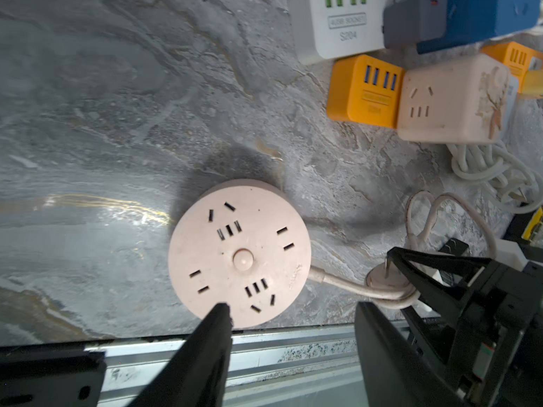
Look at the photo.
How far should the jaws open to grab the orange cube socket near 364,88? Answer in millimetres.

63 mm

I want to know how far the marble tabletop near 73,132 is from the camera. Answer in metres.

0.141 m

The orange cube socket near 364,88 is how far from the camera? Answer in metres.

0.191 m

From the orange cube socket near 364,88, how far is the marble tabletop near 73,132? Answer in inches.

7.9 in

